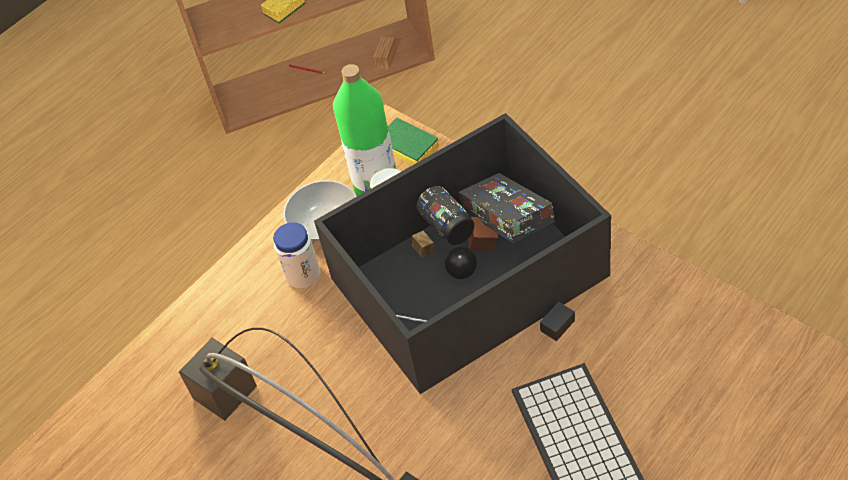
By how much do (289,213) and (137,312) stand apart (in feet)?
3.417

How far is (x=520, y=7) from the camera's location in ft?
11.858

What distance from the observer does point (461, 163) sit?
2.083 metres

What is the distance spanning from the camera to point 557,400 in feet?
6.166

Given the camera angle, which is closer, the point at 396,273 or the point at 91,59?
the point at 396,273

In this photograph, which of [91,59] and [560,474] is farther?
[91,59]

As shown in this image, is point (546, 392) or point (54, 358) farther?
point (54, 358)

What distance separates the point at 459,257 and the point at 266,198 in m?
1.327

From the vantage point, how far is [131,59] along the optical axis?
12.063 feet

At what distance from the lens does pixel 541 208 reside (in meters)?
1.960

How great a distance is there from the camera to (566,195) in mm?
2000

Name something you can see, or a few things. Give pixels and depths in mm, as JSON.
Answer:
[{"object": "ball", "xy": [460, 263], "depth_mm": 2027}, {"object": "box", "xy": [507, 207], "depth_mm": 1985}]

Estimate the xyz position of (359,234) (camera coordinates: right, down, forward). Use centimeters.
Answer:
(-11.4, -1.0, 205.0)

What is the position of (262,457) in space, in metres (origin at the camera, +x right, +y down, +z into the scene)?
(-0.264, 0.356, 1.898)

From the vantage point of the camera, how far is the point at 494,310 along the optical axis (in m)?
1.894

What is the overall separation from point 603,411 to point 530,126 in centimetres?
156.1

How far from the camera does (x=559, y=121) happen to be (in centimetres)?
329.9

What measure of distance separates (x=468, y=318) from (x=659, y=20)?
1.930m
